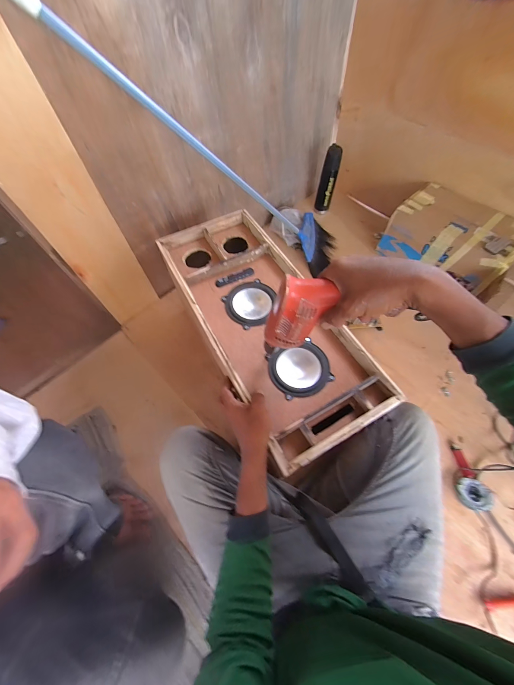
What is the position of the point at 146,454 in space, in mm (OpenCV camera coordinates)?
(-305, 310, 732)

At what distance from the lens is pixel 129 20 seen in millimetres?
498

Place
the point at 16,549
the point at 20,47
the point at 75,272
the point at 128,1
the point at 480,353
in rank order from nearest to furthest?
the point at 16,549 → the point at 480,353 → the point at 20,47 → the point at 128,1 → the point at 75,272

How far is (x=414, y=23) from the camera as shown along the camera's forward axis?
72.6cm

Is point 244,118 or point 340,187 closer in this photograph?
point 244,118

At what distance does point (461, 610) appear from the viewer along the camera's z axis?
0.574m

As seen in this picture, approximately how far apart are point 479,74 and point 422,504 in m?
1.074

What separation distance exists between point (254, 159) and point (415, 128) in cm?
54.6

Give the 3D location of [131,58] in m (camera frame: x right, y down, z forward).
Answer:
(-0.252, -0.569, 0.532)

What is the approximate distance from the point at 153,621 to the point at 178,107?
1.078m

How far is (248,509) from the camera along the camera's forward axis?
1.375 feet

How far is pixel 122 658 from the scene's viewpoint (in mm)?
420

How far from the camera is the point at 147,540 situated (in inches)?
25.23

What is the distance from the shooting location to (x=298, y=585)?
0.462 metres

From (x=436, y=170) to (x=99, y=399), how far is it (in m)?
1.328

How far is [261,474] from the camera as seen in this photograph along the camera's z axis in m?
0.442

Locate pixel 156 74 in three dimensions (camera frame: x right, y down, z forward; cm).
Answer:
(-21.8, -58.2, 57.6)

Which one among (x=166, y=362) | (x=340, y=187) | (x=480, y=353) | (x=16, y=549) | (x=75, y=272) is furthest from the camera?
(x=340, y=187)

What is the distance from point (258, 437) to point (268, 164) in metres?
0.935

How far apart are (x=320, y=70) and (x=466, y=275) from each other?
817mm

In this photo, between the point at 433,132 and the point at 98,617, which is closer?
the point at 98,617

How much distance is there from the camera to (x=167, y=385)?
2.666 feet

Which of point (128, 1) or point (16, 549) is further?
point (128, 1)
